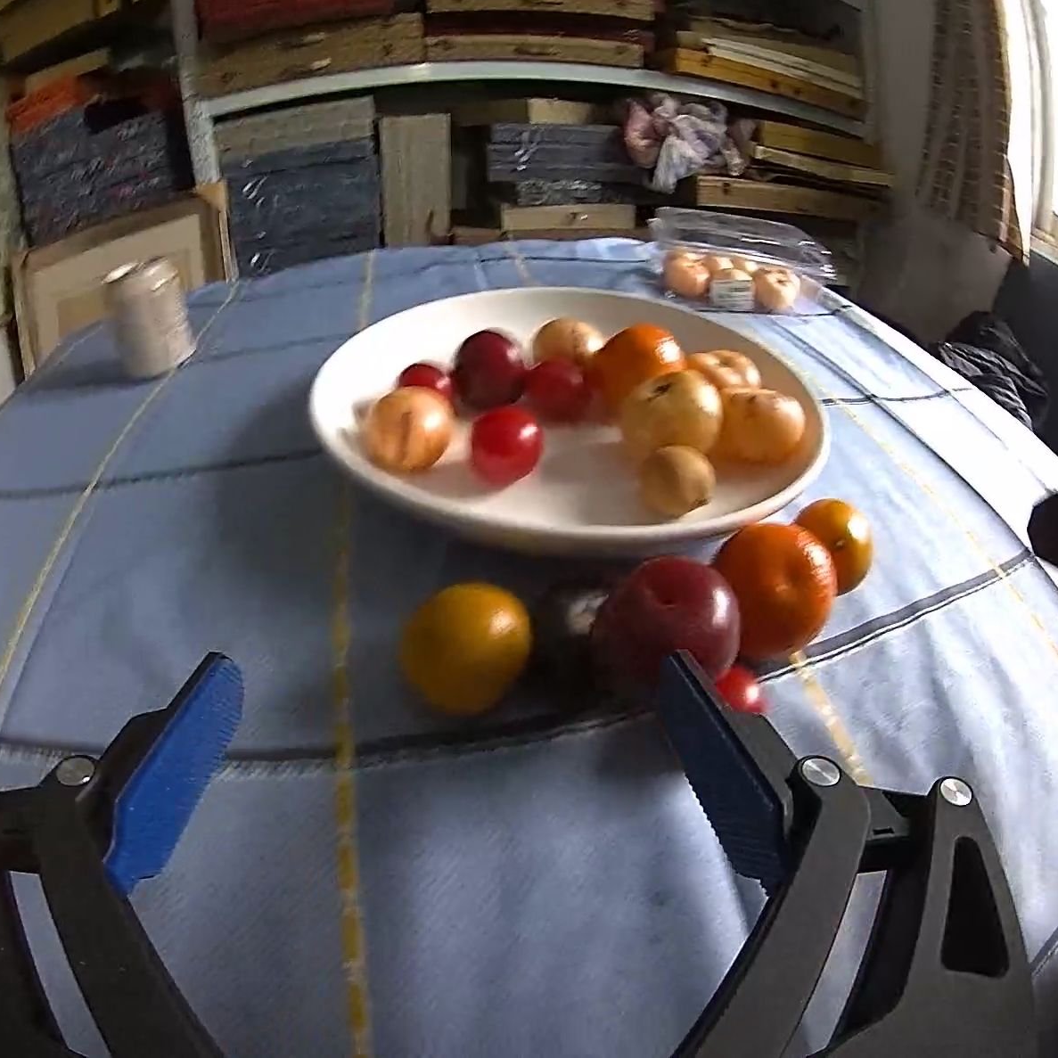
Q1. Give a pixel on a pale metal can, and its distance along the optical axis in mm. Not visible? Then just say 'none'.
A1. 150,316, 352 millimetres

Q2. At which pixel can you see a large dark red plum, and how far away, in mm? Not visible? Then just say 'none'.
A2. 669,624, 131 millimetres

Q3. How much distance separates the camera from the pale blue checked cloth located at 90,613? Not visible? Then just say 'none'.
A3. 196 millimetres

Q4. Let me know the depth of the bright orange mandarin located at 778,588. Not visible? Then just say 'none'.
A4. 144 millimetres

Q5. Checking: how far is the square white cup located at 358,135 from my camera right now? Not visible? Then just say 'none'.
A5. none

